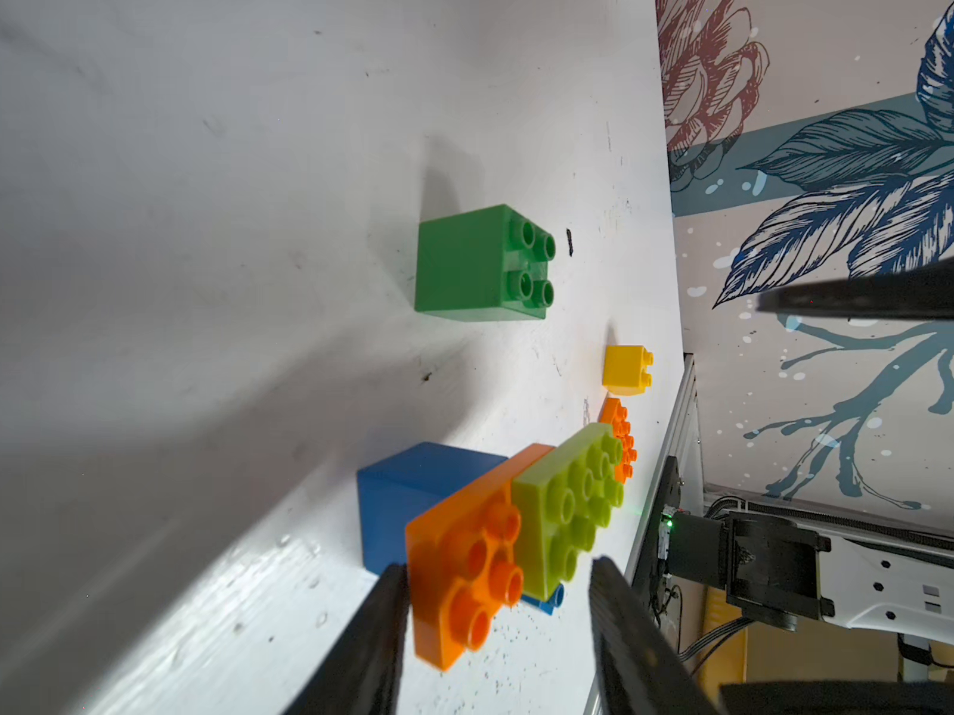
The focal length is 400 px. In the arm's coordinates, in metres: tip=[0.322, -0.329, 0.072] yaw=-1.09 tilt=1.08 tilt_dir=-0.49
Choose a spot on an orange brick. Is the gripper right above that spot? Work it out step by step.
Orange brick: at (464, 572)
Going straight down, the gripper lands at: (479, 571)
Gap right in the image: about -0.007 m
Gap up in the image: about 0.002 m
Image right, in the arm's axes = (cos(yaw), sin(yaw)) = (cos(-1.09), sin(-1.09)) = (0.462, -0.887)
Image up, in the arm's axes = (-sin(yaw), cos(yaw)) = (0.887, 0.462)
Move = gap right * image right + gap up * image up = -0.007 * (0.462, -0.887) + 0.002 * (0.887, 0.462) = (-0.001, 0.007) m
New position = tip + move = (0.322, -0.329) + (-0.001, 0.007) = (0.321, -0.322) m
Distance to move = sqrt((-0.001)^2 + 0.007^2) = 0.007 m
Lined up (within 0.02 m)? 0.007 < 0.02, so yes
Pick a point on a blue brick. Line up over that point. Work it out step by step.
Blue brick: at (416, 478)
Going straight down, the gripper lands at: (479, 571)
Gap right in the image: about 0.010 m (measured in the arm's xy plane; from this camera angle, the point appears left of the landing spot)
Gap up in the image: about 0.015 m
Image right, in the arm's axes = (cos(yaw), sin(yaw)) = (cos(-1.09), sin(-1.09)) = (0.462, -0.887)
Image up, in the arm's axes = (-sin(yaw), cos(yaw)) = (0.887, 0.462)
Move = gap right * image right + gap up * image up = 0.010 * (0.462, -0.887) + 0.015 * (0.887, 0.462) = (0.018, -0.002) m
New position = tip + move = (0.322, -0.329) + (0.018, -0.002) = (0.340, -0.331) m
Distance to move = sqrt(0.018^2 + (-0.002)^2) = 0.018 m
Already lined up (within 0.02 m)? 0.018 < 0.02, so yes
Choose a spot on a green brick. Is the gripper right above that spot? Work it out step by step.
Green brick: at (488, 251)
Going straight down, the gripper lands at: (479, 571)
Gap right in the image: about 0.025 m
Gap up in the image: about 0.082 m
Image right, in the arm's axes = (cos(yaw), sin(yaw)) = (cos(-1.09), sin(-1.09)) = (0.462, -0.887)
Image up, in the arm's axes = (-sin(yaw), cos(yaw)) = (0.887, 0.462)
Move = gap right * image right + gap up * image up = 0.025 * (0.462, -0.887) + 0.082 * (0.887, 0.462) = (0.084, 0.016) m
New position = tip + move = (0.322, -0.329) + (0.084, 0.016) = (0.406, -0.313) m
Distance to move = sqrt(0.084^2 + 0.016^2) = 0.086 m
Lined up (within 0.02 m)? 0.086 >= 0.02, so no
